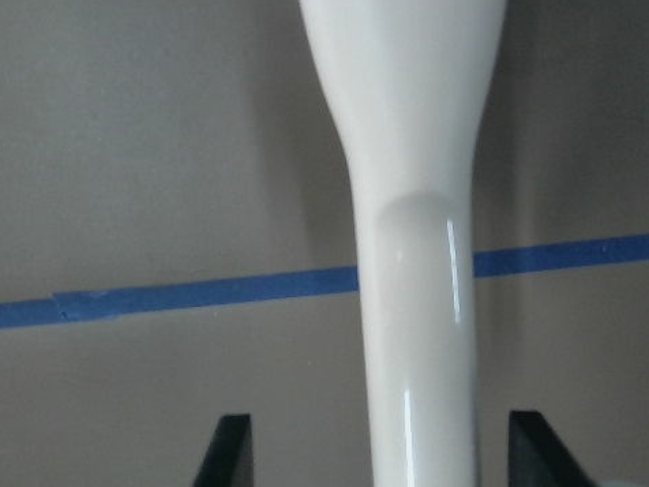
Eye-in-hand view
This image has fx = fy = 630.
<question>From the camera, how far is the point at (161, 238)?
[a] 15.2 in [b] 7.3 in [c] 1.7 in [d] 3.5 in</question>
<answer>[b] 7.3 in</answer>
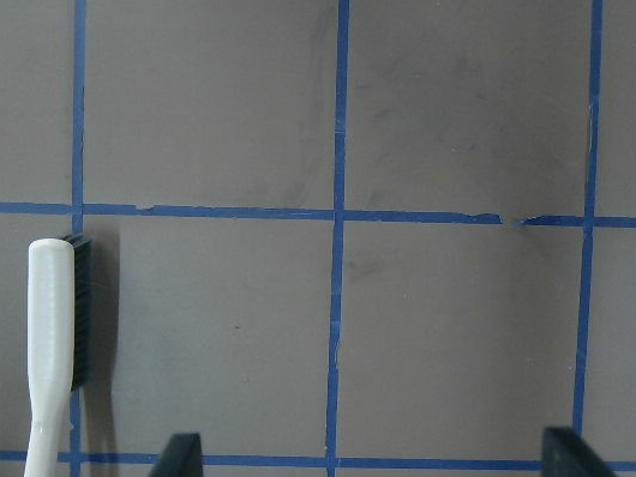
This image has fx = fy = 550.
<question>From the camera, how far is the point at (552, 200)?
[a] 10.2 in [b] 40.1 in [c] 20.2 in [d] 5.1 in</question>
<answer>[c] 20.2 in</answer>
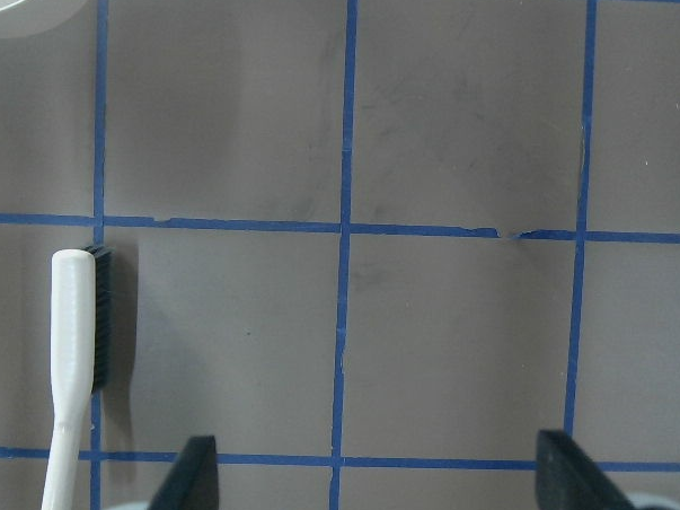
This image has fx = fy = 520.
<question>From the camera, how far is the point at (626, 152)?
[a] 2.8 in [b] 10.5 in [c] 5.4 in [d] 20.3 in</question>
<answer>[d] 20.3 in</answer>
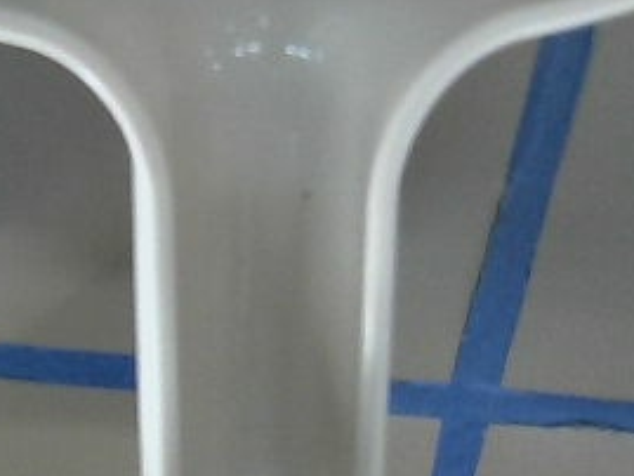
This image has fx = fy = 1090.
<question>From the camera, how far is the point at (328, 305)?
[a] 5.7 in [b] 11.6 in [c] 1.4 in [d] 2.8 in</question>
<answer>[a] 5.7 in</answer>
